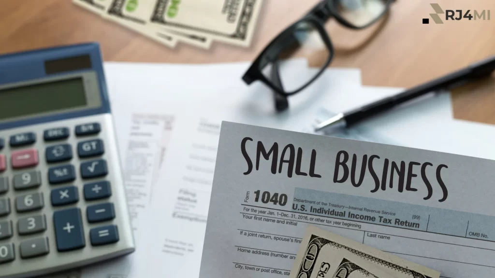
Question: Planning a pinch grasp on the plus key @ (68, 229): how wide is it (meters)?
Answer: 0.014 meters

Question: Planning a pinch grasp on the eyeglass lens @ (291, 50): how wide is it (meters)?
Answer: 0.045 meters

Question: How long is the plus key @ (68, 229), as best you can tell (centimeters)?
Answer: 2.1 centimeters

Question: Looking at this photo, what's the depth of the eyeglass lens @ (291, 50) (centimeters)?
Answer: 37.5 centimeters

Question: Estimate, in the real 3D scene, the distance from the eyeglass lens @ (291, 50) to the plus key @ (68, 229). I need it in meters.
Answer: 0.173 meters

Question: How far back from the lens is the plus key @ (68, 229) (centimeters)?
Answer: 30.7 centimeters

